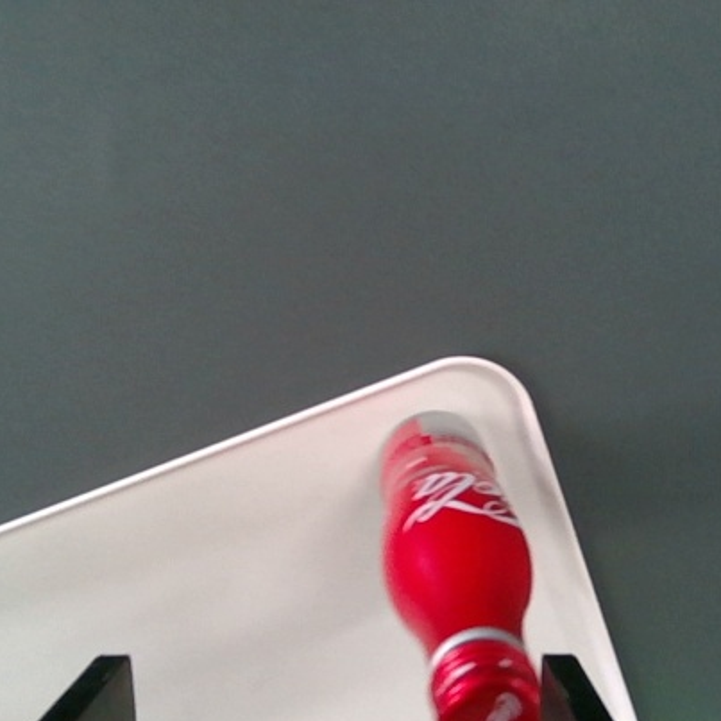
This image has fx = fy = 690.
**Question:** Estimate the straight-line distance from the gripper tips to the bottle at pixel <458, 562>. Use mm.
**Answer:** 73 mm

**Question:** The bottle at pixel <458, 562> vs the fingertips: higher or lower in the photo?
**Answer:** higher

